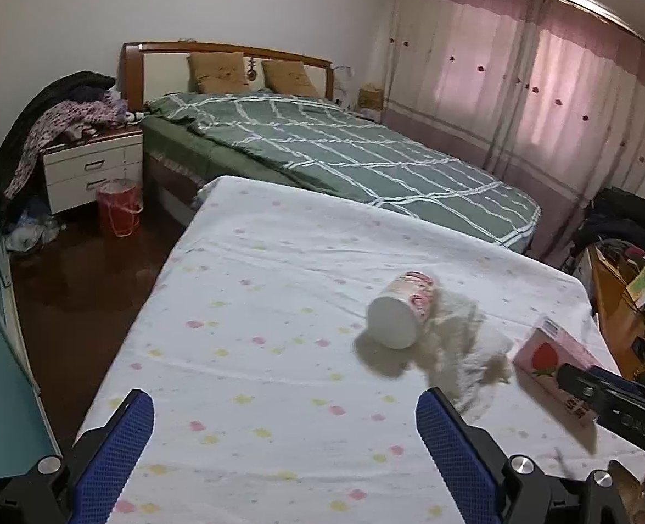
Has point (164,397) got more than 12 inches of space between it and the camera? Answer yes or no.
No
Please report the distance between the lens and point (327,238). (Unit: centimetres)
39.1 centimetres
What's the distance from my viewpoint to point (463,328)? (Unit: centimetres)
25.3 centimetres
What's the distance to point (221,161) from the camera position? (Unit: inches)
50.6 inches
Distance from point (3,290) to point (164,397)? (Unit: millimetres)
1475 millimetres
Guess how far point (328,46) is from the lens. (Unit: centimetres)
274.8 centimetres
